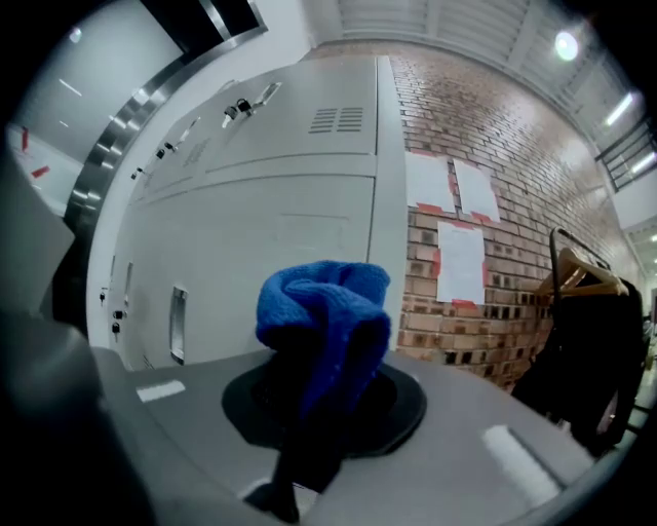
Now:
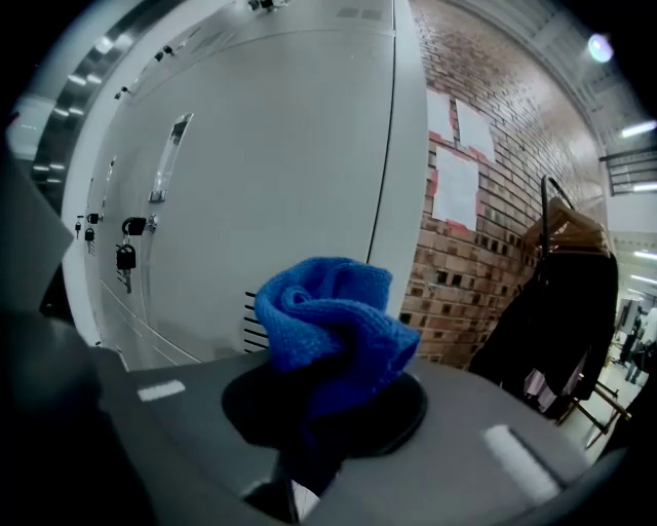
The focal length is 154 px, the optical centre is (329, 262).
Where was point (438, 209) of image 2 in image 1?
[443, 290]
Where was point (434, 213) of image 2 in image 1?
[439, 295]
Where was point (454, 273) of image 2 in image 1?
[463, 352]
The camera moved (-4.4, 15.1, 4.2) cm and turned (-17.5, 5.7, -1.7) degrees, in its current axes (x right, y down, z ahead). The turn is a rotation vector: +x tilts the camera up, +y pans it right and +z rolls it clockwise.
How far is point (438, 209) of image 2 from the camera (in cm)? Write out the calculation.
Match in image 1: (443, 290)
Lens distortion: too large to triangulate
Estimated depth ≈ 47.7 cm
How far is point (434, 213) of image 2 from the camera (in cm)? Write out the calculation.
Match in image 1: (439, 295)
Lens distortion: too large to triangulate
Estimated depth ≈ 48.0 cm
